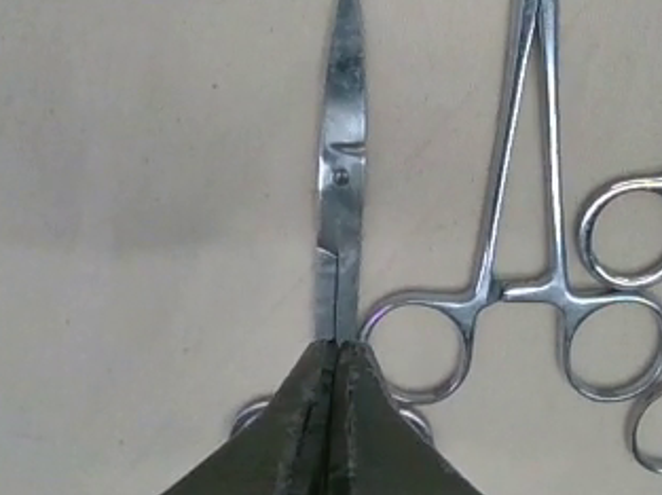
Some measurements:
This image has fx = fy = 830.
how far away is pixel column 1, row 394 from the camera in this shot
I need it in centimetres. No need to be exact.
Pixel column 1, row 394 sits about 21cm away.
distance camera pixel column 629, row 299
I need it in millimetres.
It's about 191mm away.
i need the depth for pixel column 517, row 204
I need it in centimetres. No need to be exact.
The camera is 18cm from pixel column 517, row 204.
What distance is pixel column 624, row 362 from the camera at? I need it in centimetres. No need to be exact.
Roughly 20cm from the viewpoint.
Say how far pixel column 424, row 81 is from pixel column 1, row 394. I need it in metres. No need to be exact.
They're about 0.13m apart.
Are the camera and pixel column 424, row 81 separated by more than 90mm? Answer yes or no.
yes
